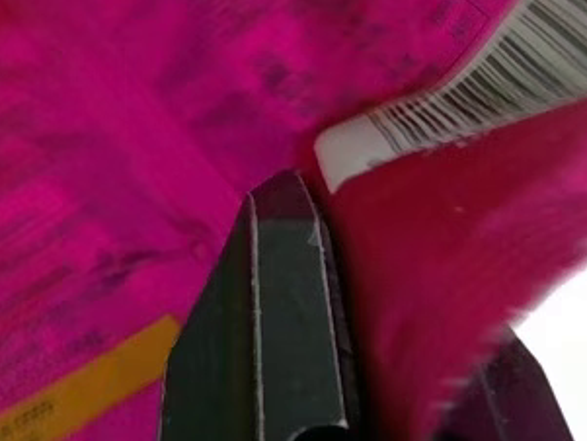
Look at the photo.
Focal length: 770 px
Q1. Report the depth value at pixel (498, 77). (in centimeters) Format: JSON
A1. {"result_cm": 9.4}

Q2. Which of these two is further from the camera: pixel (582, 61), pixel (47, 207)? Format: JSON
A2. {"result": "pixel (47, 207)"}

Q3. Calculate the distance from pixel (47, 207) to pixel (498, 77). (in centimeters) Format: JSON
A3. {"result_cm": 6.4}

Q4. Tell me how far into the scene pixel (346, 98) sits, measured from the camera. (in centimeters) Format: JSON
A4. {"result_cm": 10.3}

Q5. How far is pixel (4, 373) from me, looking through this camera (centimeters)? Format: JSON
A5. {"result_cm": 9.7}

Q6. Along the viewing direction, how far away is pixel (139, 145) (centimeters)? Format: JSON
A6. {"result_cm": 11.3}

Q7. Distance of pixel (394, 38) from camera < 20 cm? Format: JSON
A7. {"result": true}

